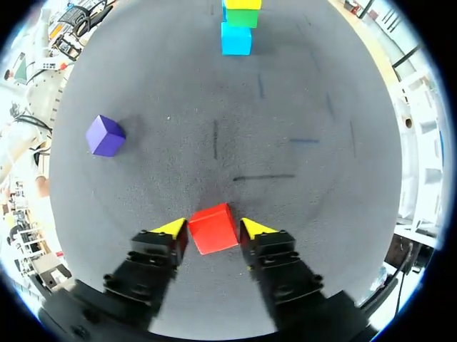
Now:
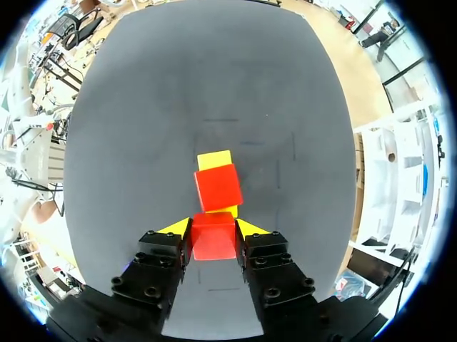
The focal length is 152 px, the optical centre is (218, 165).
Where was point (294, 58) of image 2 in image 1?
out of view
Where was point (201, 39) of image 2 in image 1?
out of view
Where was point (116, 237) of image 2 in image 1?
[99, 104]
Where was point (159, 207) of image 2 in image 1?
[168, 46]
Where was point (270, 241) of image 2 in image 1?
on the gripper
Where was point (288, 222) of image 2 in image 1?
[329, 69]
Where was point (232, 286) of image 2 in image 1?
[279, 169]
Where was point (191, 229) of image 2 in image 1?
on the gripper
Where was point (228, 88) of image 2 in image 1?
out of view
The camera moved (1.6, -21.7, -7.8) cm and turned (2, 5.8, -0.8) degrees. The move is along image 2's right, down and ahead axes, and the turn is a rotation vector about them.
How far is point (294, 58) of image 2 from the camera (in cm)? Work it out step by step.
Same point in image 1: out of view, so can't triangulate
Depth by eye ≈ 24.7 cm
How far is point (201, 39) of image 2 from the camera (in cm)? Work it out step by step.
Same point in image 1: out of view, so can't triangulate
Depth by eye ≈ 24.3 cm
